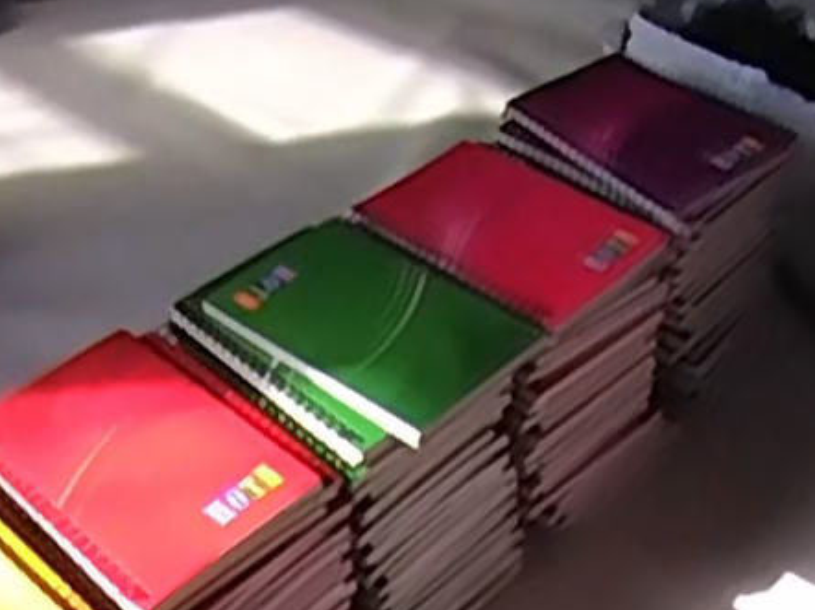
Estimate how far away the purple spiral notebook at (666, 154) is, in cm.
69.1
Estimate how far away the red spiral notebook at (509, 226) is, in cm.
62.0
